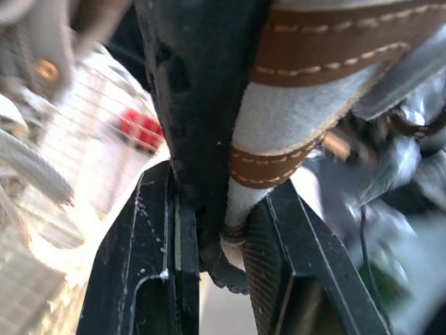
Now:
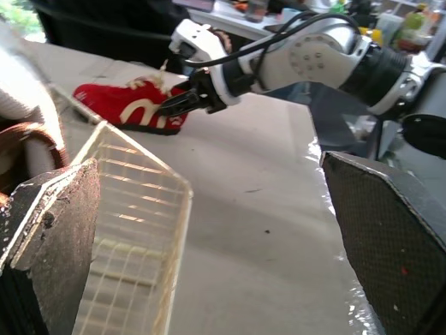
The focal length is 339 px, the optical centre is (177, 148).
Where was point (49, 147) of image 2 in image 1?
moved
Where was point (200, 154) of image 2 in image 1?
hidden
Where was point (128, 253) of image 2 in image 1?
hidden
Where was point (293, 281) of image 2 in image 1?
hidden
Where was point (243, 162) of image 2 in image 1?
hidden
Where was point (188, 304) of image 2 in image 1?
hidden
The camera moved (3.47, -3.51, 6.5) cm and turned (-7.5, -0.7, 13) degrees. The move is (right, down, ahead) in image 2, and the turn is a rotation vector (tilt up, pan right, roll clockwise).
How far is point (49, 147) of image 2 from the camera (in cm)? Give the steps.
In image 1: it moved, so can't triangulate
Depth ≈ 11.2 cm
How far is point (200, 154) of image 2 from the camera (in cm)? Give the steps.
In image 1: hidden, so can't triangulate
Depth ≈ 44.6 cm
